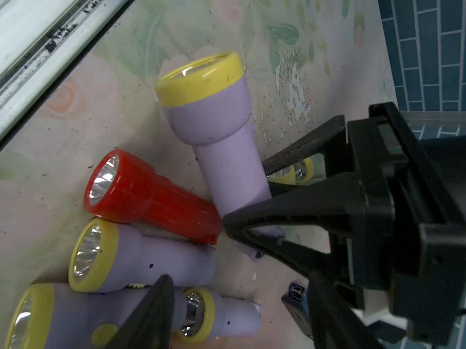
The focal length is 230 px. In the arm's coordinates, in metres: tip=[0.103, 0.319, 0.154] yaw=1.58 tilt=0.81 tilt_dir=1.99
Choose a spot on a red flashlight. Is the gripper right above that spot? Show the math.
Red flashlight: pixel (129, 193)
Where the gripper would land: (138, 207)
Error right in the picture ≈ -0.006 m
Error up in the picture ≈ 0.011 m
Picture right, in the arm's axes = (cos(yaw), sin(yaw)) = (cos(1.58), sin(1.58)) = (-0.009, 1.000)
Picture up, in the arm's axes = (-sin(yaw), cos(yaw)) = (-1.000, -0.009)
Move = error right × picture right + error up × picture up = -0.006 × (-0.009, 1.000) + 0.011 × (-1.000, -0.009) = (-0.011, -0.006) m
Target = tip + move = (0.103, 0.319) + (-0.011, -0.006) = (0.092, 0.313) m
Length of the move = √((-0.011)² + (-0.006)²) = 0.013 m
Lined up (within 0.02 m)? 0.013 < 0.02, so yes
